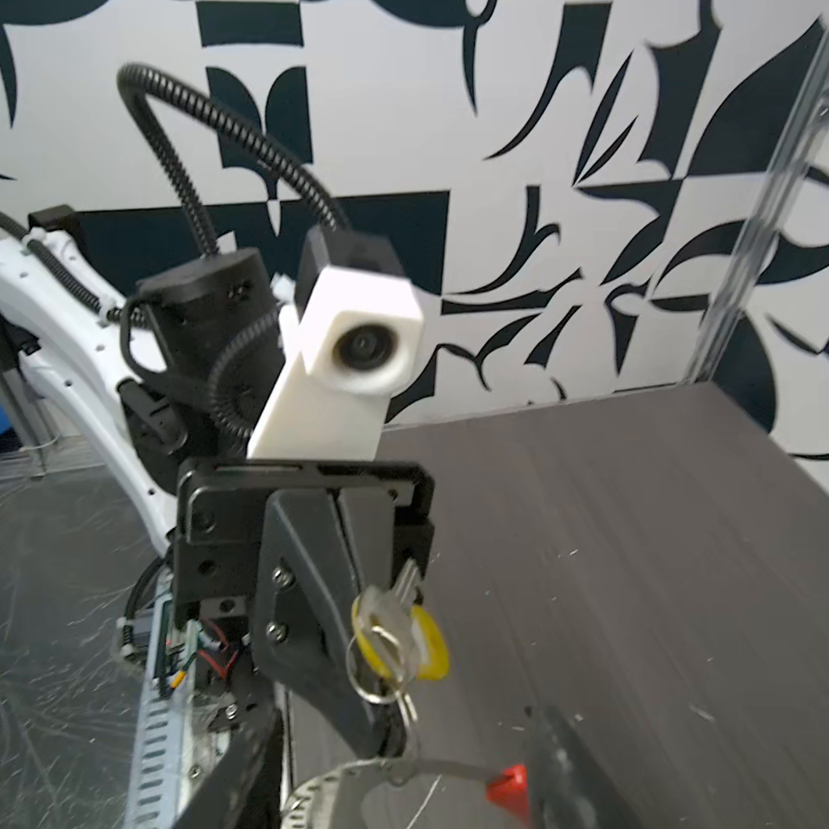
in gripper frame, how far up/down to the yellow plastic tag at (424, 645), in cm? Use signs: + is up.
-4.2
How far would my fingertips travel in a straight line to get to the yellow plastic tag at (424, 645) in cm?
7.1
